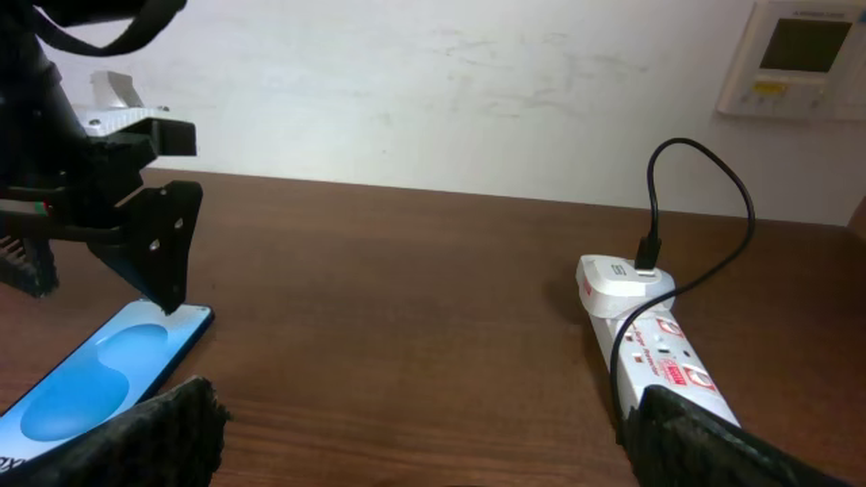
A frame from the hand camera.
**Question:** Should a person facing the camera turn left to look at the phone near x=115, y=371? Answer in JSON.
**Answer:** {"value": "no"}

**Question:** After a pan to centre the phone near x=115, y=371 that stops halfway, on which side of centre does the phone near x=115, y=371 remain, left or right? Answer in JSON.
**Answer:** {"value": "left"}

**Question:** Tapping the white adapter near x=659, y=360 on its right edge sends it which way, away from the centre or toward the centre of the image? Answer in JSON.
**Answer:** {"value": "toward the centre"}

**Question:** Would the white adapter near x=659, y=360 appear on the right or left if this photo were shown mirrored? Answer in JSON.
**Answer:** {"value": "left"}

